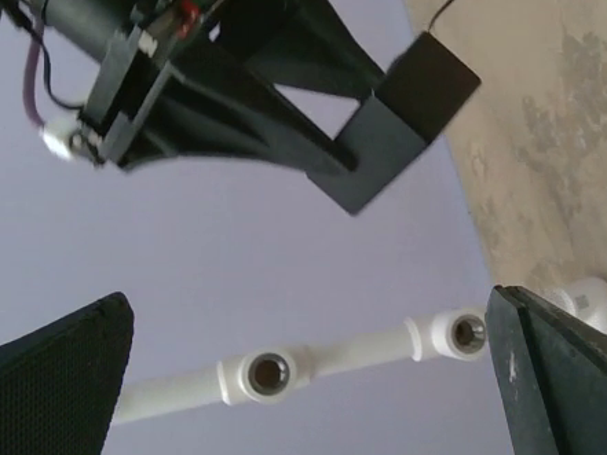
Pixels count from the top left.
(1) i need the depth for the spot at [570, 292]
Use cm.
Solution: The spot at [570, 292] sits about 47.5 centimeters away.
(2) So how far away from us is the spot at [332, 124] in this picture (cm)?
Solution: 75.9 centimeters.
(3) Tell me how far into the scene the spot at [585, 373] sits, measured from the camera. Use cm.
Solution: 8.9 centimeters.
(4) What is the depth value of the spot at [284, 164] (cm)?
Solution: Approximately 24.8 centimeters.
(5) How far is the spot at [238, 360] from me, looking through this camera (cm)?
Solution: The depth is 41.7 centimeters.
